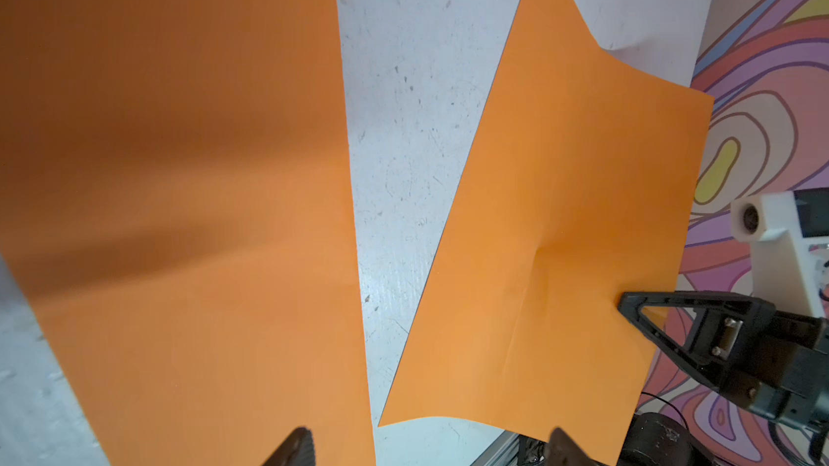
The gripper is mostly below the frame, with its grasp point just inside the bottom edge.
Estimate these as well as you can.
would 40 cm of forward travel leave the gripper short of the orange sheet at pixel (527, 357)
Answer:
No.
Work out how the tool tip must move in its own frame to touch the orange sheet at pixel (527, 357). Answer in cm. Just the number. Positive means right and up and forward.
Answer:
[8.9, -11.3, 15.9]
